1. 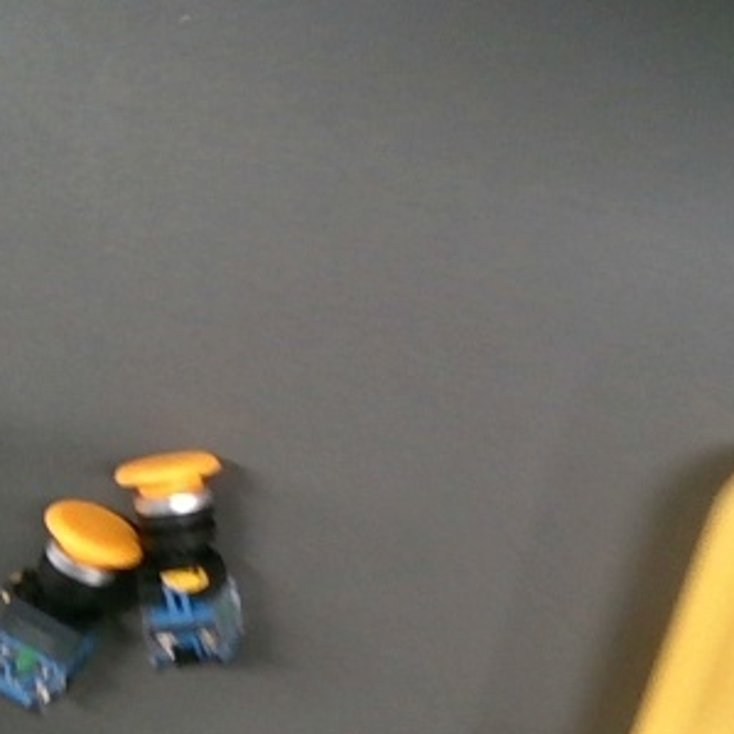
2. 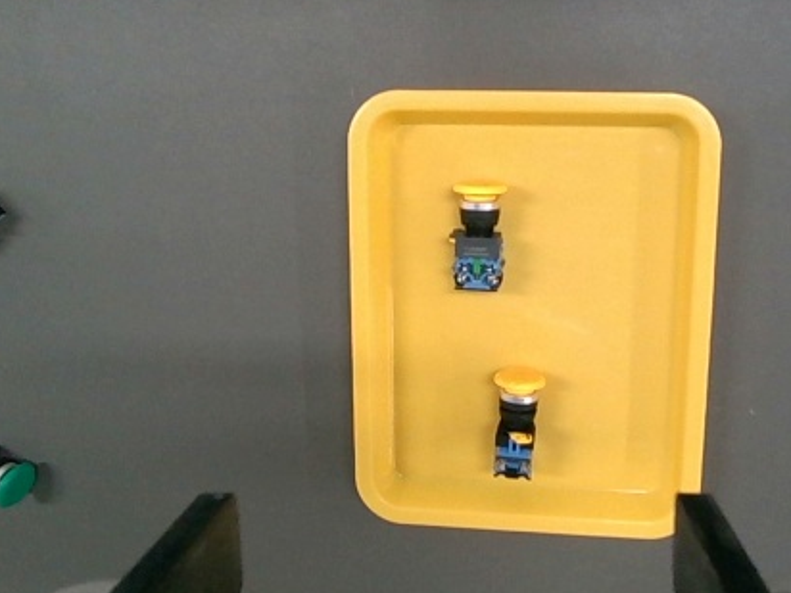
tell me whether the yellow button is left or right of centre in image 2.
right

